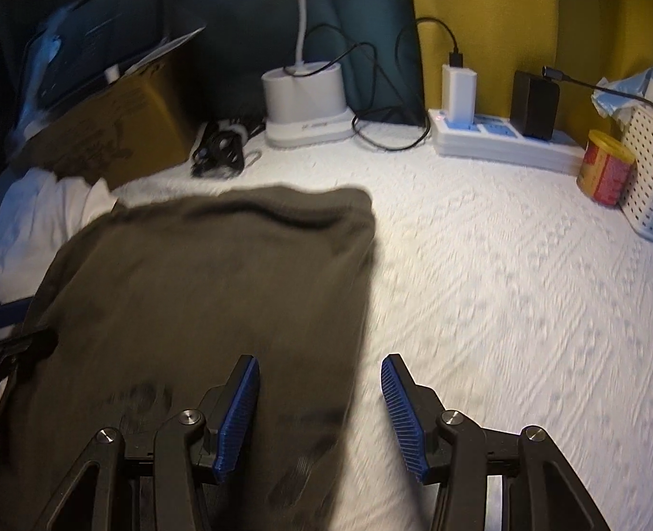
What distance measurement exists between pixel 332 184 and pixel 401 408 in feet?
0.624

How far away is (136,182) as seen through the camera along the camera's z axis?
0.287 metres

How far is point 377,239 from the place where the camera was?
0.190 metres

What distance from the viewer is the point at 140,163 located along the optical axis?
288 mm

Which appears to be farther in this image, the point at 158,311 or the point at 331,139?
the point at 331,139

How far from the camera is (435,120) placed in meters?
0.260

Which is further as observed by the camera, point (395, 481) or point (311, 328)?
point (311, 328)

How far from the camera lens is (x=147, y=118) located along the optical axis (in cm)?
25.1

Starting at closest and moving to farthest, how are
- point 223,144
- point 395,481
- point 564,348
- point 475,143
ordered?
1. point 395,481
2. point 564,348
3. point 475,143
4. point 223,144

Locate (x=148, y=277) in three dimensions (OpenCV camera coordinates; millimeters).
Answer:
(-115, 6, 165)

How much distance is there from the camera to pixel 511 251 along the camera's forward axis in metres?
0.170

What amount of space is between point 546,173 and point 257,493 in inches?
13.51

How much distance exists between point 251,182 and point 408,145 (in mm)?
157

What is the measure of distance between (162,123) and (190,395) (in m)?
0.288

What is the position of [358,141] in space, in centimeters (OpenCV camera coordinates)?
(3.4, -13.0, 29.0)

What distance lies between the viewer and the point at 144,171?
0.976ft

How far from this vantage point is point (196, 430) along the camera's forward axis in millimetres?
66

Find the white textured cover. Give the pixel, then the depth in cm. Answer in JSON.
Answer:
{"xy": [515, 305], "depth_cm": 14.3}
